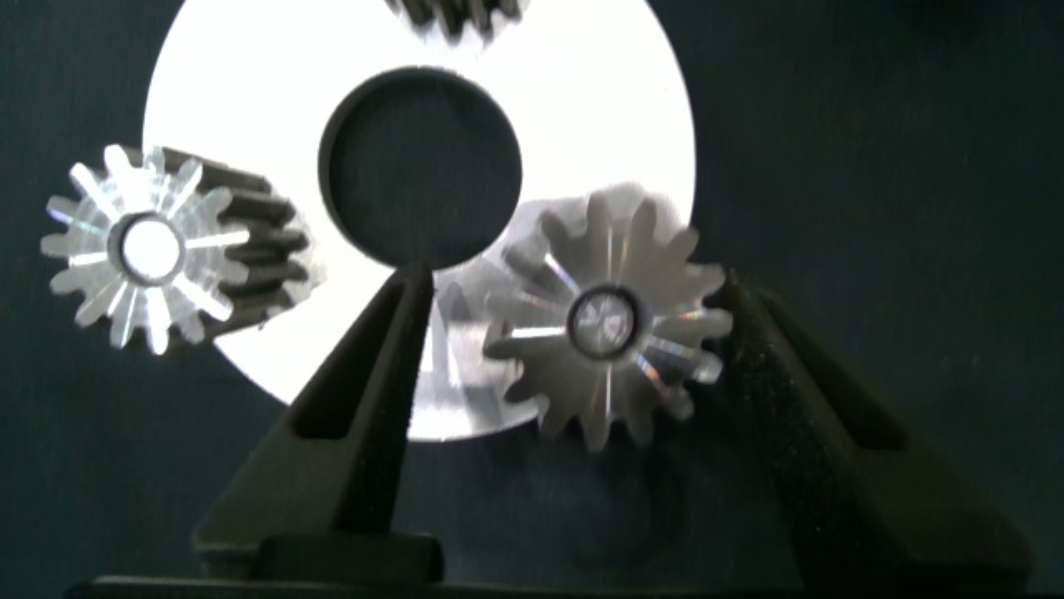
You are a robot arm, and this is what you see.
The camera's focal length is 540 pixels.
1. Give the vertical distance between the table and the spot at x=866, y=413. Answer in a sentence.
It's 2.6 in up.
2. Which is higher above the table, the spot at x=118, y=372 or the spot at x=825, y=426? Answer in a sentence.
It's the spot at x=825, y=426.
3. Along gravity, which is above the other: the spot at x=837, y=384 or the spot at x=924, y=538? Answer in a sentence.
It's the spot at x=924, y=538.
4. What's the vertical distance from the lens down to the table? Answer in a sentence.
It's 5.8 in up.
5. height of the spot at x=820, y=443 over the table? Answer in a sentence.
Its height is 2.8 in.
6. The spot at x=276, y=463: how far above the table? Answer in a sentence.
Its height is 3.0 in.
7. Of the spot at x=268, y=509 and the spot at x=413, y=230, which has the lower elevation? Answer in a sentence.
It's the spot at x=413, y=230.
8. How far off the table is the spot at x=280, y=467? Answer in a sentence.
It's 3.0 in up.
